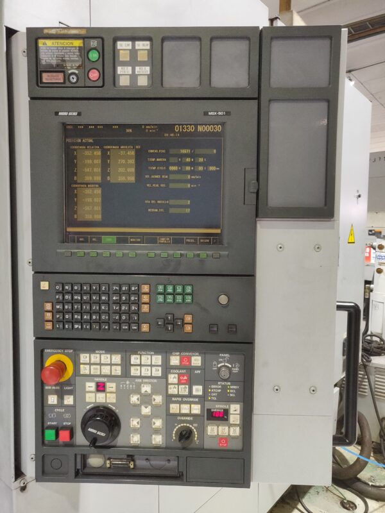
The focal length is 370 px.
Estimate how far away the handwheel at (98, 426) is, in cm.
67.0
